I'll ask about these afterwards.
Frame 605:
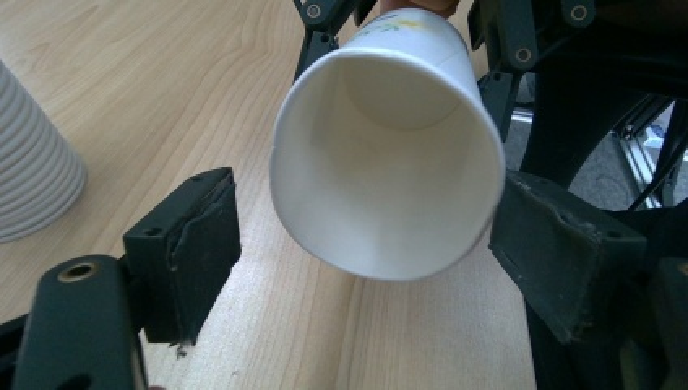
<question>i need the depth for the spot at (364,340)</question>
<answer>About 17 cm</answer>
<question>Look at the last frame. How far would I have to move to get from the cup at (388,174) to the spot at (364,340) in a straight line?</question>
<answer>About 9 cm</answer>
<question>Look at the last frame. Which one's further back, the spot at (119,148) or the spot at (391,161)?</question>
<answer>The spot at (119,148)</answer>
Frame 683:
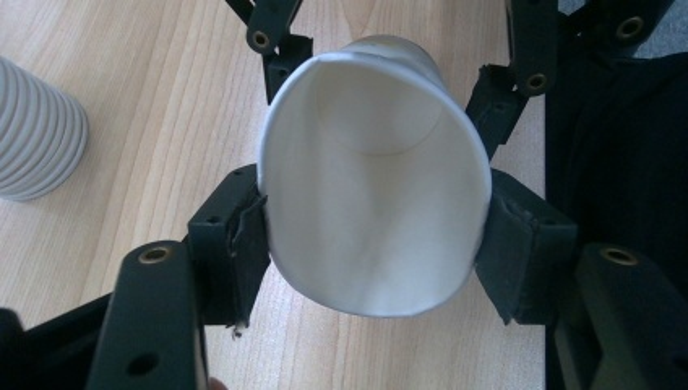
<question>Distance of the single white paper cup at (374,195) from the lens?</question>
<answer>About 13 cm</answer>
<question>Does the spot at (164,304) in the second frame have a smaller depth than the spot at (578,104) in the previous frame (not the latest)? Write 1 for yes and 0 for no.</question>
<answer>1</answer>
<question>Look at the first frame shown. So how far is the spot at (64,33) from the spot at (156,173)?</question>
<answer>About 21 cm</answer>
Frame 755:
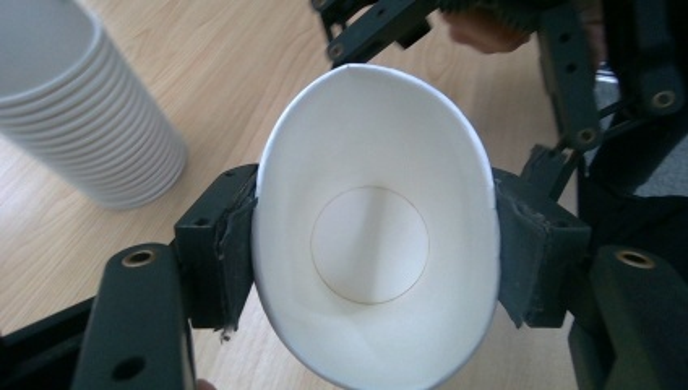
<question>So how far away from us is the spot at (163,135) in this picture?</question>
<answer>About 23 cm</answer>
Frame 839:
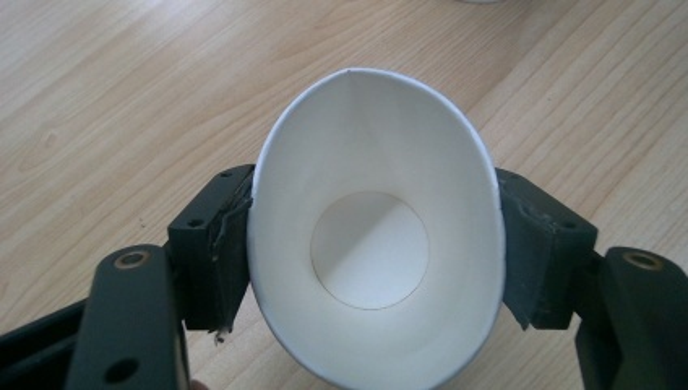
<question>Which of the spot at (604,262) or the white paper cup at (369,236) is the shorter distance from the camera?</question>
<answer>The spot at (604,262)</answer>
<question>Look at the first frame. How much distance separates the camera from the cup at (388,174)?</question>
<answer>About 12 cm</answer>
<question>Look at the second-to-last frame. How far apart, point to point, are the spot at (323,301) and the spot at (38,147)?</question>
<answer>About 17 cm</answer>
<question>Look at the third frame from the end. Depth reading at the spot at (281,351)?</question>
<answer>About 16 cm</answer>
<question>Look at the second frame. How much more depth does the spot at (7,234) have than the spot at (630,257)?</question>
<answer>About 13 cm</answer>
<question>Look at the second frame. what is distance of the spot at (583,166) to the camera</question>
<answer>About 22 cm</answer>
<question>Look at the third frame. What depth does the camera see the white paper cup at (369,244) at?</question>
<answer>About 14 cm</answer>
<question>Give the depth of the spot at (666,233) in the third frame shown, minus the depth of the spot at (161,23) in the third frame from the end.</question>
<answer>4 cm</answer>
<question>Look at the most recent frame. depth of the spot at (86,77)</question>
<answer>About 22 cm</answer>
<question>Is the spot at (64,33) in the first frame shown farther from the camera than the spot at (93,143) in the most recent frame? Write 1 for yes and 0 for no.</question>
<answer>1</answer>
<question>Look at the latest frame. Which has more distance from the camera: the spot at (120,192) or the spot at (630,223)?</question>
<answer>The spot at (120,192)</answer>
